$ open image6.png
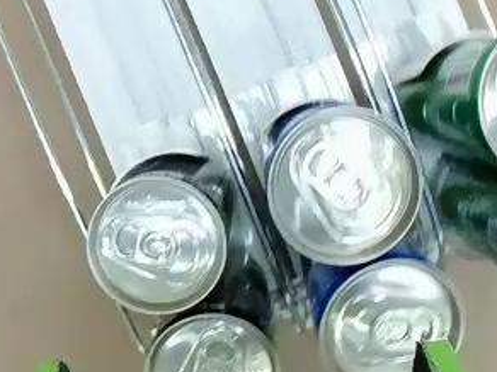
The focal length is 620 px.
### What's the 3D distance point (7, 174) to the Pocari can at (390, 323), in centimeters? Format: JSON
{"estimate_cm": 24.3}

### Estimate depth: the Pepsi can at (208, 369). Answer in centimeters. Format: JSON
{"estimate_cm": 22.9}

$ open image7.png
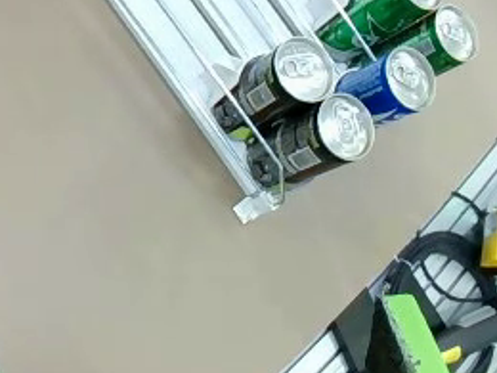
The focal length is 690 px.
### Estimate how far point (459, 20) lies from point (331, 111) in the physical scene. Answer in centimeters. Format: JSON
{"estimate_cm": 17.0}

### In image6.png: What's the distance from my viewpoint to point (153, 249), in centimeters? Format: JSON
{"estimate_cm": 22.2}

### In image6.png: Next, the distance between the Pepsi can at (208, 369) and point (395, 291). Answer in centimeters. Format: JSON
{"estimate_cm": 7.8}

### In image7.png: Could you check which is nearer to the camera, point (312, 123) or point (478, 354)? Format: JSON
{"estimate": "point (312, 123)"}

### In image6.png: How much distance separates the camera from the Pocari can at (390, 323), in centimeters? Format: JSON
{"estimate_cm": 20.6}

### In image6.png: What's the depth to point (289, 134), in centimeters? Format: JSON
{"estimate_cm": 20.3}

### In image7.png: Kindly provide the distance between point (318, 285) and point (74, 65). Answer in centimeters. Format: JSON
{"estimate_cm": 29.2}

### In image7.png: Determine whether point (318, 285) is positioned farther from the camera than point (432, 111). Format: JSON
{"estimate": false}

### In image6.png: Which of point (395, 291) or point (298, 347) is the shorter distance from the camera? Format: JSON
{"estimate": "point (395, 291)"}

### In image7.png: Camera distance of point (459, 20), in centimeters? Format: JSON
{"estimate_cm": 58.3}

